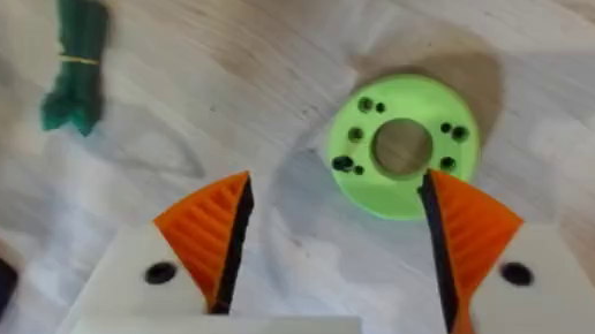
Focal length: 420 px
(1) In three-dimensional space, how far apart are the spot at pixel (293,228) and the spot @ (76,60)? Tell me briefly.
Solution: About 189 mm, straight-line.
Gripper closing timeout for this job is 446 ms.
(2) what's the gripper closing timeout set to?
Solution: The gripper closing timeout is set to 446 ms.
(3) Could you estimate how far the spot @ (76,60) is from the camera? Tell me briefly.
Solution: Its depth is about 300 mm.
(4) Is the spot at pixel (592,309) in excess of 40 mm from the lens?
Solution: yes
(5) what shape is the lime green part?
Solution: It's a flat round ring with a hole in the middle.
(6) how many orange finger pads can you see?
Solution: two
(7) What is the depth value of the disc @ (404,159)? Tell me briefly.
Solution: 267 mm or so.
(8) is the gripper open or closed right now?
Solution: The gripper is open.
